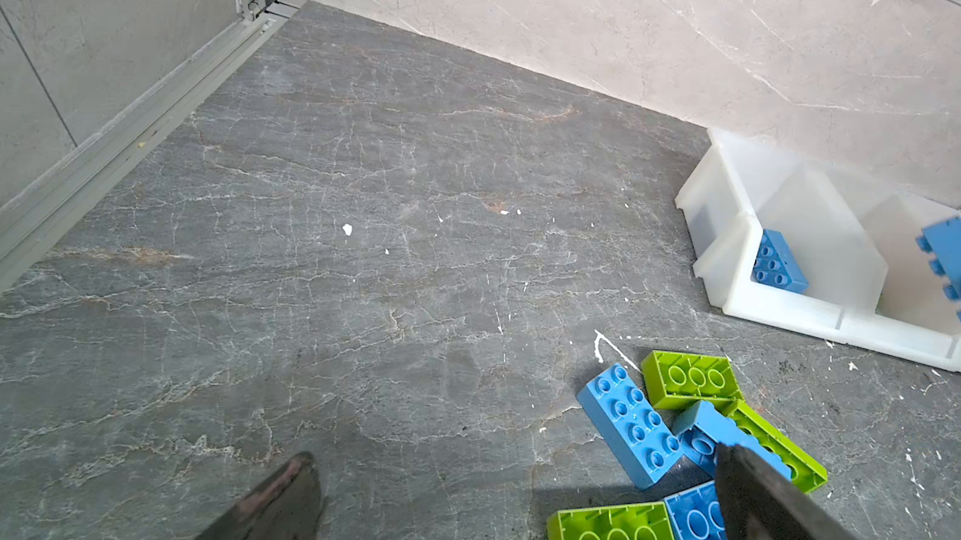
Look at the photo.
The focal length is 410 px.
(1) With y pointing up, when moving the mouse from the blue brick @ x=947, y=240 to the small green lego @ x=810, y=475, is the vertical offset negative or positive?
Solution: Negative.
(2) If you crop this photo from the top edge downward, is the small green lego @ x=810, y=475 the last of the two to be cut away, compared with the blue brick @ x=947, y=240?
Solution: Yes.
